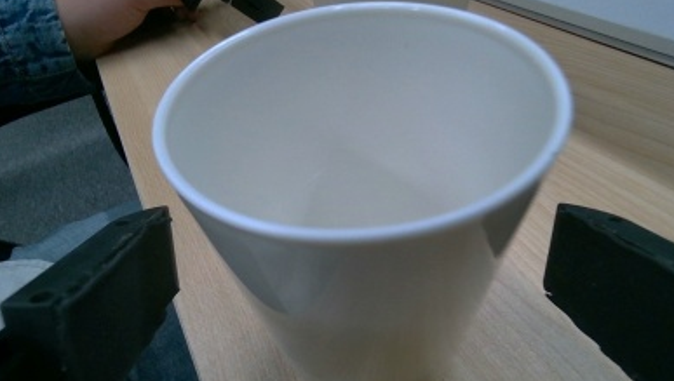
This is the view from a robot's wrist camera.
[INFO] closer to viewer the point at (40,134) vs the point at (641,180): point at (641,180)
[INFO] nearer the camera, the point at (235,197) or the point at (310,303): point at (310,303)
[INFO] the point at (525,65) distance from viewpoint (centimeters): 7.0
[INFO] lens-to-point at (387,322) distance (centimeters): 6.8
[INFO] depth of the point at (218,159) (centimeters): 8.4
[INFO] measured distance the point at (641,180) to the point at (525,65) (centimeters): 15.5
[INFO] real distance the point at (387,322) to the point at (310,303) (centimeters): 1.5
